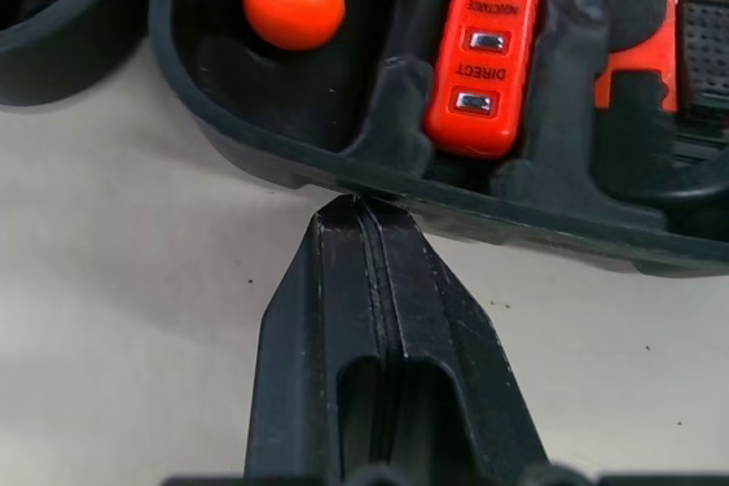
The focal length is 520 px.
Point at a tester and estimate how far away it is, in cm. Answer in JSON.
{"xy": [490, 16], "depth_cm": 10.0}
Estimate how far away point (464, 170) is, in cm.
10.0
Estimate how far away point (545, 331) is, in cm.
10.2
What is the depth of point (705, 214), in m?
0.092
